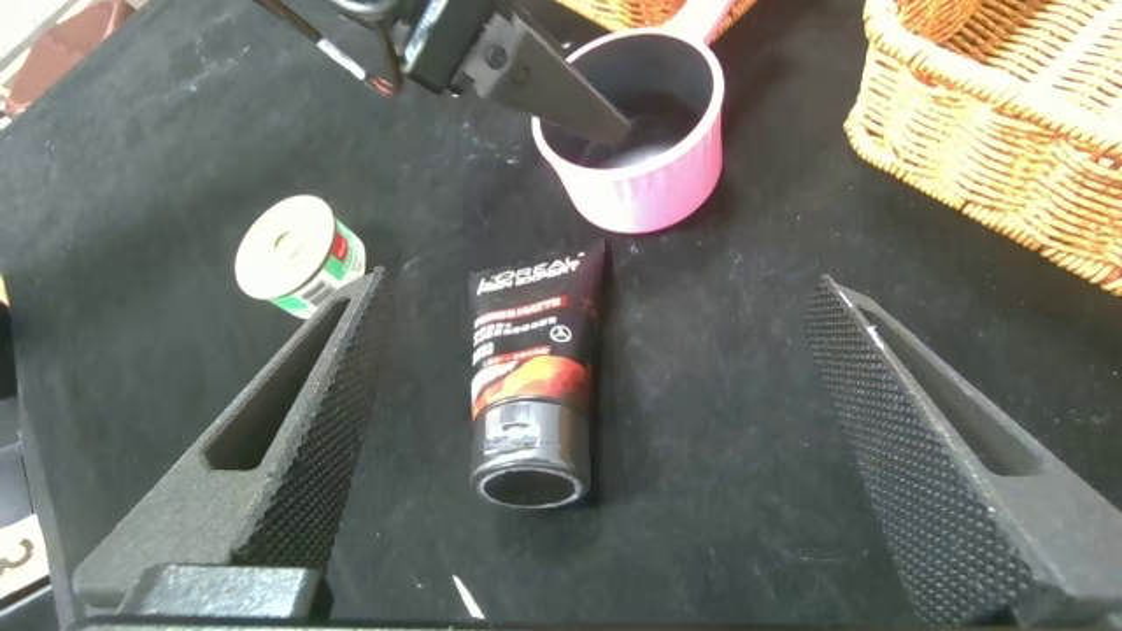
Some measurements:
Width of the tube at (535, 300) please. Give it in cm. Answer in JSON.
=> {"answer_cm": 5.1}
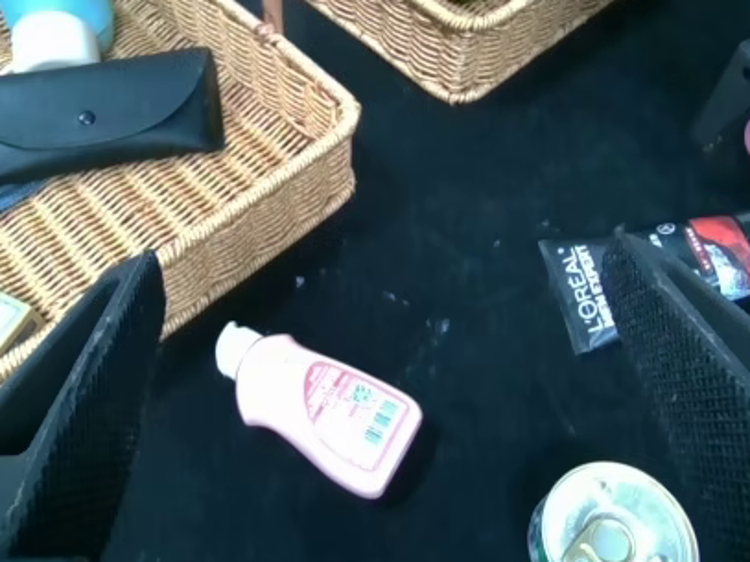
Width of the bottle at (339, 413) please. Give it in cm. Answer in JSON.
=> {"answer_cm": 4.6}
